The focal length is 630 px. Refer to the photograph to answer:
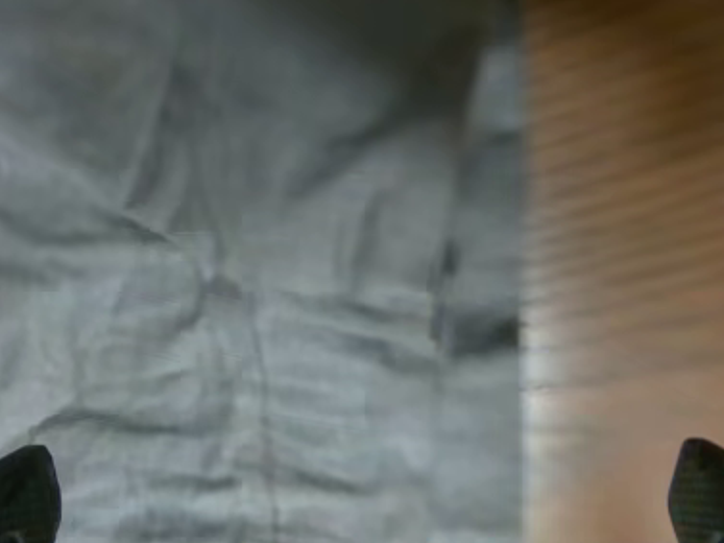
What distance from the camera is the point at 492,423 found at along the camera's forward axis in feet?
0.547

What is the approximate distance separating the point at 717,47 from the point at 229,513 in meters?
0.178

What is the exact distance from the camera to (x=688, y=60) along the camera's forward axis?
0.122 metres

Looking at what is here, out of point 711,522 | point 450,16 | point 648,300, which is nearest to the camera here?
point 711,522

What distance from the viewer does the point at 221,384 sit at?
17.1 centimetres

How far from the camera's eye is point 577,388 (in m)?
0.159

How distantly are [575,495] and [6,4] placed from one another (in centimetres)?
18.6

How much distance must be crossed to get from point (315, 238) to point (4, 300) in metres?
0.088

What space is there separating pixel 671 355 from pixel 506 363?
3.9 centimetres

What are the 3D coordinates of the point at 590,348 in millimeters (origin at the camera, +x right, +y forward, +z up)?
(56, 153, -19)

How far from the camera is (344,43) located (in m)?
0.128

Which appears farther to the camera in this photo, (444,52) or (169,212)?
(169,212)

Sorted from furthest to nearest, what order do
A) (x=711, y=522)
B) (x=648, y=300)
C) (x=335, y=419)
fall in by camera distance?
(x=335, y=419)
(x=648, y=300)
(x=711, y=522)

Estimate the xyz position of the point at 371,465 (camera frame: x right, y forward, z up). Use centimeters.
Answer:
(0.3, 17.8, -5.5)

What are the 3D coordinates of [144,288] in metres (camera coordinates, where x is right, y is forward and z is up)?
(-0.056, 0.160, -0.004)

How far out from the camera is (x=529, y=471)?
17.2 cm

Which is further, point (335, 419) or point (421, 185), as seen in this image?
point (335, 419)

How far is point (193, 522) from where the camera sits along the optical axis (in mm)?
197

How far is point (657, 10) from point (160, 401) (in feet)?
0.507

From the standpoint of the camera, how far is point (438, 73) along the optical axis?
0.422 ft

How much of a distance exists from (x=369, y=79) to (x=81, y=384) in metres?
0.118

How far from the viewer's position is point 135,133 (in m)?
0.142

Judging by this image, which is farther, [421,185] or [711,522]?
[421,185]
